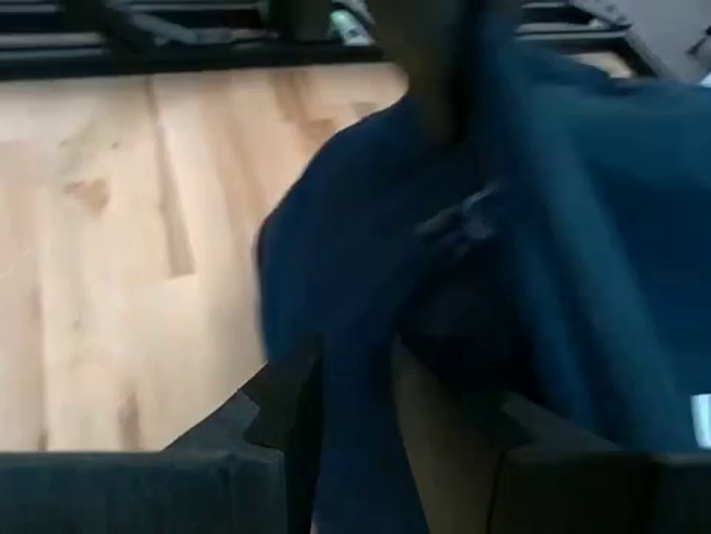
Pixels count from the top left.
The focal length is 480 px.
camera range to pixel (305,473) = 7 cm.
closest to lens, pixel (459,380) or pixel (108,367) = Pixel (459,380).
depth to pixel (248,244) = 32 cm.
pixel (117,282) depth estimate = 28 cm.
distance from pixel (248,244) to pixel (108,367) = 11 cm.
